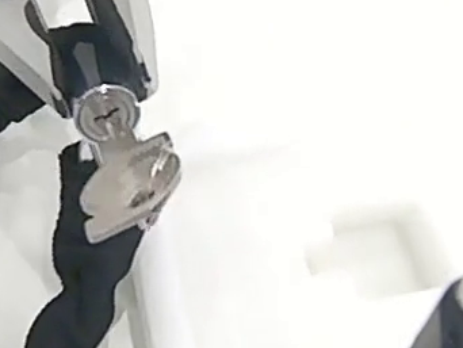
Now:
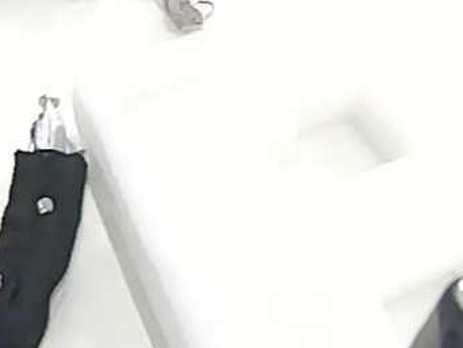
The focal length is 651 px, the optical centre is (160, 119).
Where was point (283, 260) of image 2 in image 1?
out of view
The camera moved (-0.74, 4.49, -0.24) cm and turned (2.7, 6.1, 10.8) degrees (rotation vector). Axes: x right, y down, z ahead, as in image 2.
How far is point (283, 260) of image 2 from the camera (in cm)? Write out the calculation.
In image 1: out of view, so can't triangulate
Depth by eye ≈ 24.4 cm
